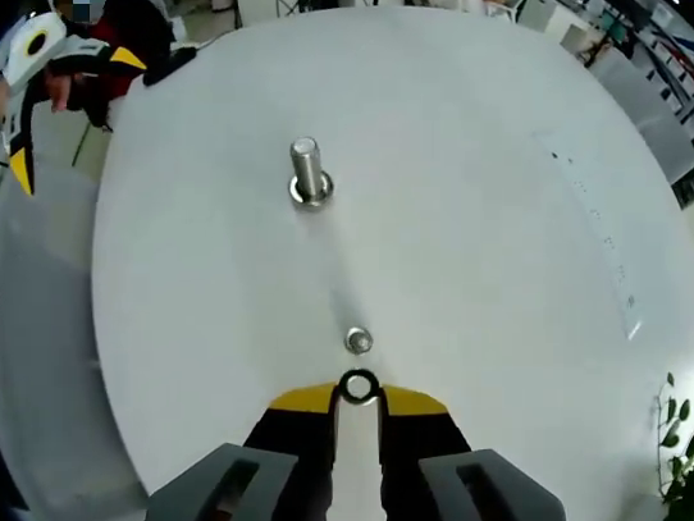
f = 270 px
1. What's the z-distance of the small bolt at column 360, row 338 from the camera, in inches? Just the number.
7.6
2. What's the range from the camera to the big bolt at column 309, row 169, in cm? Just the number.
18.0
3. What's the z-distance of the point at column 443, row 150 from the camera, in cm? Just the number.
25.1
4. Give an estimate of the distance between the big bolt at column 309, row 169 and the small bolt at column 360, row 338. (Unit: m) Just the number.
0.126
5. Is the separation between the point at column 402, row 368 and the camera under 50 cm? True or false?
true
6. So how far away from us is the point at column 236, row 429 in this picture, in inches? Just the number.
6.7
